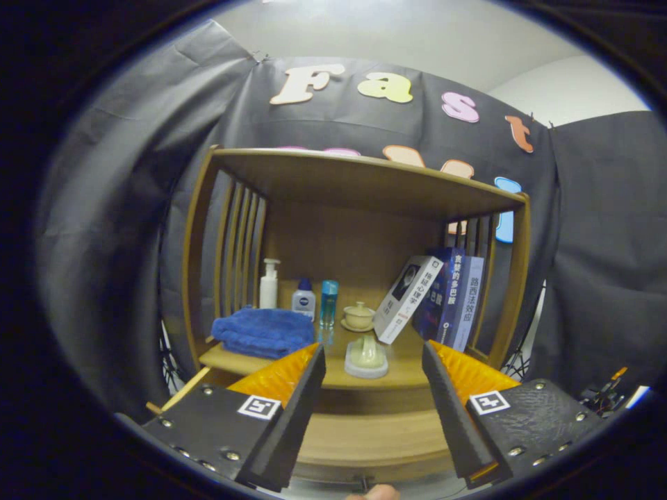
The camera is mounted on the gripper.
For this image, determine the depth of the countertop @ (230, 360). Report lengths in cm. 32.5 cm from the camera.
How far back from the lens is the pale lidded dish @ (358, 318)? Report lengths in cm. 52.8 cm.
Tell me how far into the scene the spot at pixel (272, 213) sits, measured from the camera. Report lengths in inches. Around 25.5 in.
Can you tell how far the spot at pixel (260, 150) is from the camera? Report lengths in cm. I'd say 31.2 cm.
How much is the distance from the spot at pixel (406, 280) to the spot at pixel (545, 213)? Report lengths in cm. I get 83.1 cm.
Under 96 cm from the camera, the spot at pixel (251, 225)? Yes
